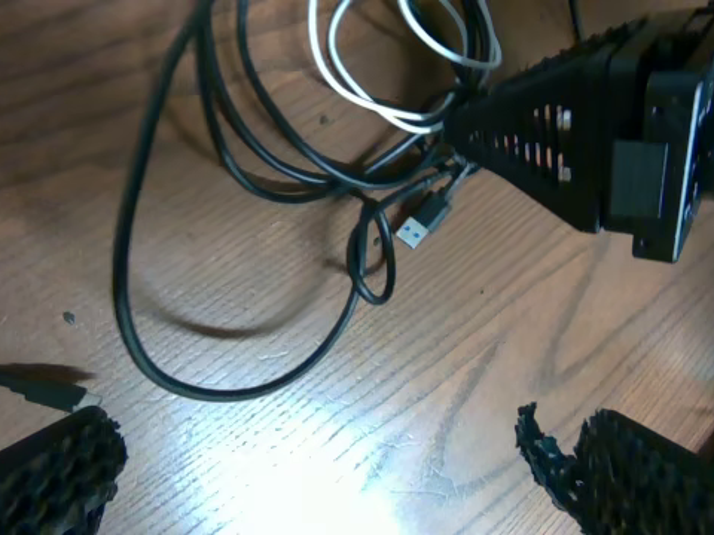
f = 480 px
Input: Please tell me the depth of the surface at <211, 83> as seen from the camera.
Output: Roughly 21.4 centimetres from the viewpoint.
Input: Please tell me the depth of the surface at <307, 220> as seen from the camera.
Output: Roughly 23.4 centimetres from the viewpoint.
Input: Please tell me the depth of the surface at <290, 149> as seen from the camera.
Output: Roughly 23.0 centimetres from the viewpoint.
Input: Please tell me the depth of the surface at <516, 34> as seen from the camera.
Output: Roughly 28.8 centimetres from the viewpoint.
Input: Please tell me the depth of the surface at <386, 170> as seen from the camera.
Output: Roughly 25.0 centimetres from the viewpoint.
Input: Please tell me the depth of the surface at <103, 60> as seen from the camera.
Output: Roughly 19.6 centimetres from the viewpoint.
